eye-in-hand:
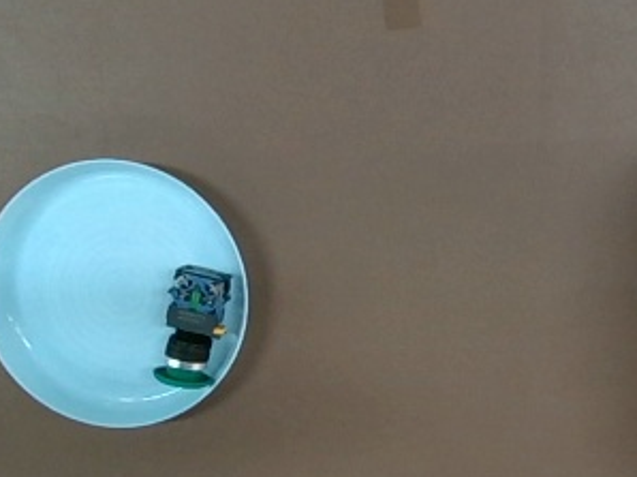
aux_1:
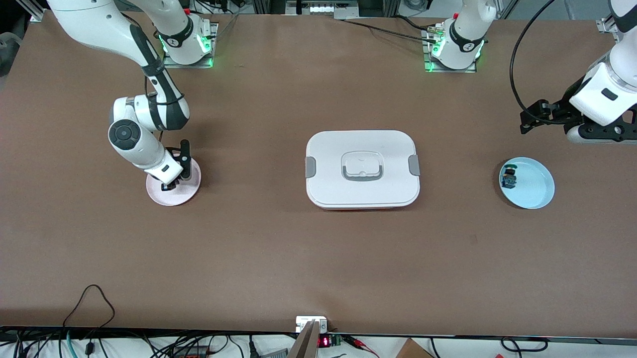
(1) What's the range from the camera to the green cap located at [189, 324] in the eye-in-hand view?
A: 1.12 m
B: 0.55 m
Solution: B
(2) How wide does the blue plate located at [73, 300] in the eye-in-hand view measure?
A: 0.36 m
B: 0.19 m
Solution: B
